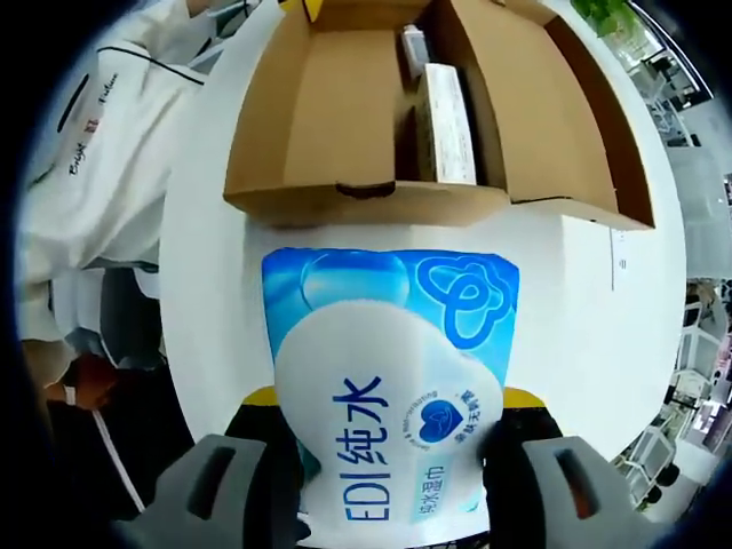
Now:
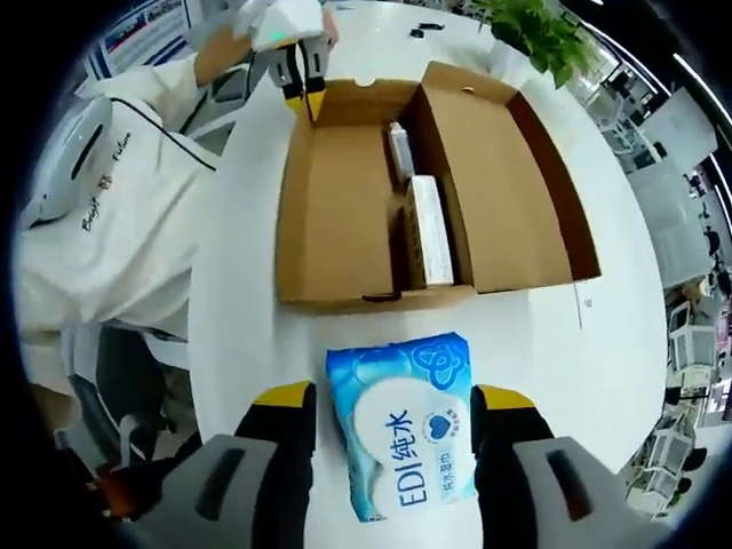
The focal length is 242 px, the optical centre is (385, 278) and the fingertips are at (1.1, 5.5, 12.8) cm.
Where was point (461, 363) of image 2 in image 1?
[505, 304]
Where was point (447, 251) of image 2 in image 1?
[469, 147]
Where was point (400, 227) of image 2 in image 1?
[410, 129]
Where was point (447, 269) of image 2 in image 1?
[468, 168]
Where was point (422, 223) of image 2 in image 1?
[436, 112]
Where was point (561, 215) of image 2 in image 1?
[609, 147]
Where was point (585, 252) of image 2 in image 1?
[637, 193]
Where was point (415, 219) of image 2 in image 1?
[427, 107]
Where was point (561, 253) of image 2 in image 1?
[609, 187]
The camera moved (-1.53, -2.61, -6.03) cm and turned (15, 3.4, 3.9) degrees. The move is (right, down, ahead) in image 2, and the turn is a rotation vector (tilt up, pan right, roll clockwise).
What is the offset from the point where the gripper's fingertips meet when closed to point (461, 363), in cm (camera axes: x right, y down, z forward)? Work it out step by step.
Match in image 1: (505, 304)
Lens distortion: too large to triangulate
Depth by eye ≈ 14.8 cm
Right of the camera ≈ 5.1 cm
Down from the camera ≈ 5.6 cm
From the fingertips = (right, down, depth) - fingertips = (5.1, 5.6, 14.8) - (1.1, 5.5, 12.8) = (4.0, 0.1, 2.0) cm
Would the fingertips close on that exact spot? no
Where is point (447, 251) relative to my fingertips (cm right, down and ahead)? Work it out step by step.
Match in image 1: (469, 147)
Lens distortion: too large to triangulate
Depth by eye ≈ 21.6 cm
Right of the camera ≈ 5.8 cm
Down from the camera ≈ -2.6 cm
From the fingertips = (right, down, depth) - fingertips = (5.8, -2.6, 21.6) - (1.1, 5.5, 12.8) = (4.7, -8.1, 8.8) cm
Would the fingertips close on that exact spot? no
